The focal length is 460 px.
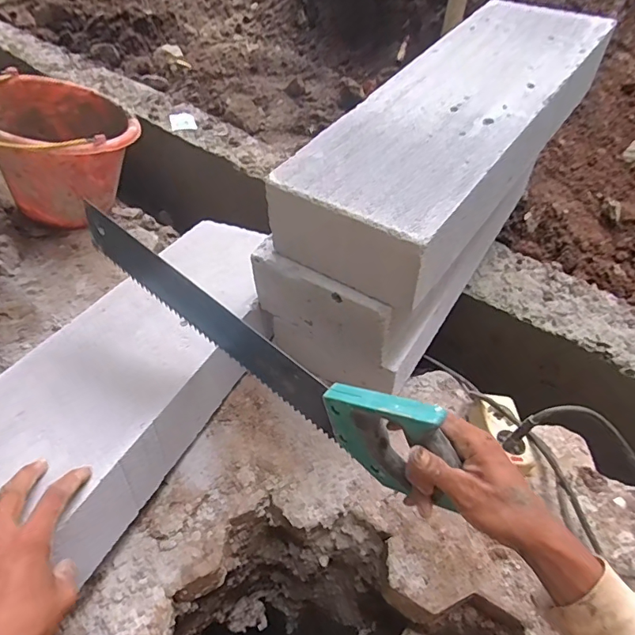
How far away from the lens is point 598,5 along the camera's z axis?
162.6 centimetres

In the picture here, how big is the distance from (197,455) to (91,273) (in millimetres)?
447

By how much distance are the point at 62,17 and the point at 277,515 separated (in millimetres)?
1962

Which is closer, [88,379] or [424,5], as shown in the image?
[88,379]

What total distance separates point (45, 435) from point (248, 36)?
164.5 cm

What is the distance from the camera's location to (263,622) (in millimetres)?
696

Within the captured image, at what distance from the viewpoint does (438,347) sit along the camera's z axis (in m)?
0.90

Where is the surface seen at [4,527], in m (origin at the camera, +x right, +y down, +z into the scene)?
(-0.246, 0.165, 0.331)

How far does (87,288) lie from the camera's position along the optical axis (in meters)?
0.80

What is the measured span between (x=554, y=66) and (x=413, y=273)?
0.42 m

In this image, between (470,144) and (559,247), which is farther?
(559,247)

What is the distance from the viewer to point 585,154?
122.8 cm

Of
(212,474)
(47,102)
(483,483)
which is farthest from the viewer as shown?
(47,102)

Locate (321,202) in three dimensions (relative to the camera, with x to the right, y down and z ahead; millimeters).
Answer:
(3, -114, 497)

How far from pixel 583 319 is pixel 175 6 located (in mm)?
1889

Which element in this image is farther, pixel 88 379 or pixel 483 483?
pixel 88 379

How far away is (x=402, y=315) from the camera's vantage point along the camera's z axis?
52.5cm

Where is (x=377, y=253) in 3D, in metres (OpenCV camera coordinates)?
(0.062, -0.062, 0.492)

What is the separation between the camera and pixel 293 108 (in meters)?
1.39

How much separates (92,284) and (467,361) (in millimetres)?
702

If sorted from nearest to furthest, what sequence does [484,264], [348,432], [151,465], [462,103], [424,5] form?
[348,432], [151,465], [462,103], [484,264], [424,5]

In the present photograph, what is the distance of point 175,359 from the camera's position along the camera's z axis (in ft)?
1.82

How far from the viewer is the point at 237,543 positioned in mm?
558
